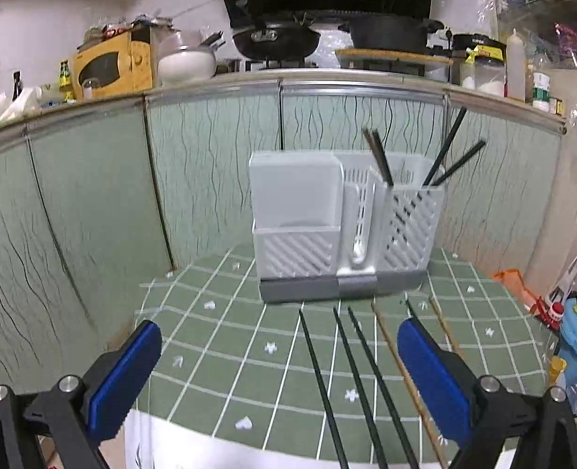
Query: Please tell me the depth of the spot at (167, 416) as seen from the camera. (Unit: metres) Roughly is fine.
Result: 0.22
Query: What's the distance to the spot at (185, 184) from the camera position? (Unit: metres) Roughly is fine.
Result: 0.89
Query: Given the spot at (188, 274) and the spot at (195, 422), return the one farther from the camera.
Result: spot at (188, 274)
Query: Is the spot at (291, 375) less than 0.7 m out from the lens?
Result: Yes
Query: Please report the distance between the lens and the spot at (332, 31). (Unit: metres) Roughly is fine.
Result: 1.04
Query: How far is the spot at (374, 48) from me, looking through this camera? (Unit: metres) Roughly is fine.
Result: 0.80
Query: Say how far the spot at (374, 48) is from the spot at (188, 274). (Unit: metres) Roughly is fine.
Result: 0.90
